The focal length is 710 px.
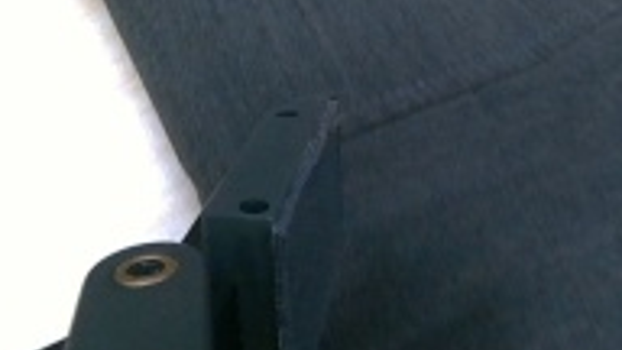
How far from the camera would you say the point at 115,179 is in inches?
6.58

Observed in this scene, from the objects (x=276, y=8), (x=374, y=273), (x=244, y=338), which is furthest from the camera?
(x=276, y=8)

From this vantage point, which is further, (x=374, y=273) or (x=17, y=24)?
(x=17, y=24)

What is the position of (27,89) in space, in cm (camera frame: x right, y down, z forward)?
(-6.4, -2.0, 17.5)

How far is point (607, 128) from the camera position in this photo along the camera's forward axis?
172mm

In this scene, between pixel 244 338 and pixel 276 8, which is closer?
pixel 244 338

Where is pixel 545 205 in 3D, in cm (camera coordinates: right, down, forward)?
(5.6, 0.8, 16.3)

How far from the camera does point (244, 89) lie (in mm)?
170

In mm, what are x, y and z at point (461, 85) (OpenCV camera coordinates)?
(38, -22, 173)

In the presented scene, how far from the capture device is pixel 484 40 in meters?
0.180

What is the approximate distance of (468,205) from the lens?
0.163m

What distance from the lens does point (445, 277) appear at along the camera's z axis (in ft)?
0.504

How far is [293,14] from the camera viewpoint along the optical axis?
0.587 ft

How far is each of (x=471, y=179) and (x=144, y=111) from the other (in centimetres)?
7.9

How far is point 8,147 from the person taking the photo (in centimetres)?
16.9

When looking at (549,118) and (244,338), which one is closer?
(244,338)

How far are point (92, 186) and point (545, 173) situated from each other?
10.5 cm

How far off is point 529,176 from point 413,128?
0.101 ft

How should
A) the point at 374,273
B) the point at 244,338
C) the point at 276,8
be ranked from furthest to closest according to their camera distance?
the point at 276,8
the point at 374,273
the point at 244,338

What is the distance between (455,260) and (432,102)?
40mm

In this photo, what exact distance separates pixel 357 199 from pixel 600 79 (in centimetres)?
7.5

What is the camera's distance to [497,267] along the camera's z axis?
0.156 meters
